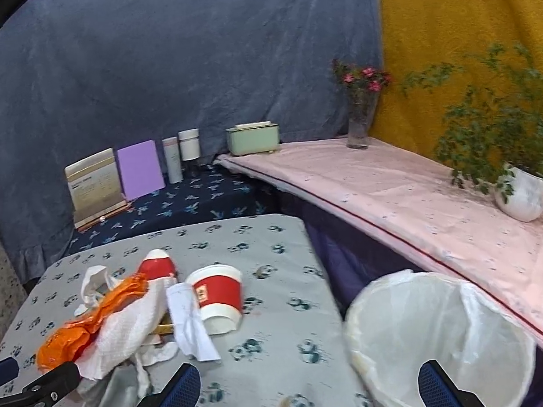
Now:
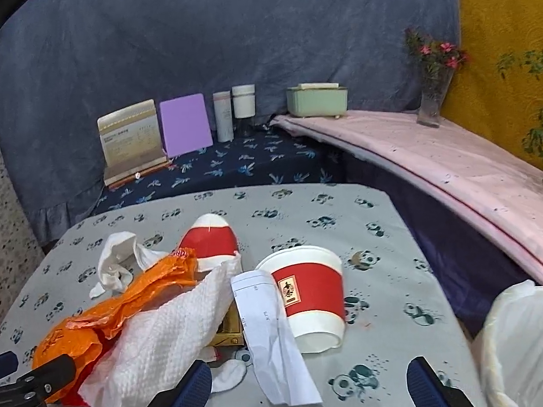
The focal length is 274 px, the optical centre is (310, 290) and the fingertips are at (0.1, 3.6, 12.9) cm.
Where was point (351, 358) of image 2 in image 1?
[245, 335]
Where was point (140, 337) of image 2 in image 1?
[112, 327]
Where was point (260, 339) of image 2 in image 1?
[179, 320]
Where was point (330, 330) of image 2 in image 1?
[225, 315]
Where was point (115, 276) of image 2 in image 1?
[93, 298]
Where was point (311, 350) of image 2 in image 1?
[217, 332]
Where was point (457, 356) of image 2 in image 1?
[325, 329]
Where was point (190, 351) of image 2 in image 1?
[140, 331]
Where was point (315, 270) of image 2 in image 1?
[220, 280]
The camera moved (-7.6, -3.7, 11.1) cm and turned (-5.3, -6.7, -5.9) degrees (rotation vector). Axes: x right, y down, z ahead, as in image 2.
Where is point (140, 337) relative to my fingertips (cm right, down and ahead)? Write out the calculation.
Match in image 1: (112, 327)
Lens distortion: large, but it has little effect on this depth
With the camera's turn undone = (112, 327) rotated by (5.3, 6.7, 5.9) degrees = (157, 282)
Shift in y = 282 - 337 = -55 px
Pixels from centre = 282 - 290 = -8 px
Depth = (focal length · move down - pixels from centre · move ahead) / shift = (274 · (-3.7) - (-8) · 11.1) / (-55) = (-1013.8 - (-88.8)) / (-55) = -925 / (-55) = 16.8 cm
Right of the camera ≈ -12.4 cm
Down from the camera ≈ 3.4 cm
From the fingertips = (right, down, depth) - fingertips = (-12.4, 3.4, 16.8) - (0.1, 3.6, 12.9) = (-12.5, -0.2, 3.9) cm
Would closing now pinch that exact spot? no
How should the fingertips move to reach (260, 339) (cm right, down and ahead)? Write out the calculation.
Match in image 1: (179, 320)
Lens distortion: large, but it has little effect on this depth
With the camera's turn undone = (179, 320) rotated by (5.3, 6.7, 5.9) degrees = (216, 282)
Shift in y = 282 - 339 = -57 px
Pixels from centre = 282 - 290 = -8 px
Depth = (focal length · move down - pixels from centre · move ahead) / shift = (274 · (-3.7) - (-8) · 11.1) / (-57) = (-1013.8 - (-88.8)) / (-57) = -925 / (-57) = 16.2 cm
Right of the camera = (x - centre x) · depth / focal length = (260 - 310) · 16.2 / 274 = -3.0 cm
Down from the camera = (y - centre y) · depth / focal length = (339 - 290) · 16.2 / 274 = 2.9 cm
From the fingertips = (right, down, depth) - fingertips = (-3.0, 2.9, 16.2) - (0.1, 3.6, 12.9) = (-3.1, -0.7, 3.3) cm
Would closing now pinch that exact spot? no
